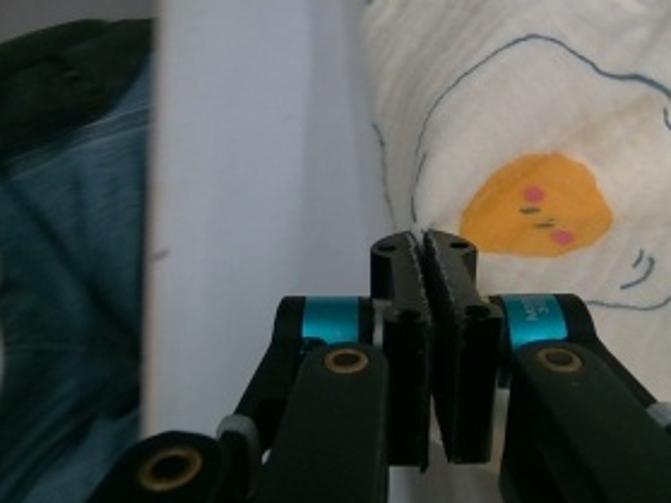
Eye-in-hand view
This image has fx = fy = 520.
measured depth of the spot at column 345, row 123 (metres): 0.17
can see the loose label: no
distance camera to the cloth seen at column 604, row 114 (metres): 0.13
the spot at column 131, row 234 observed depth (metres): 0.27
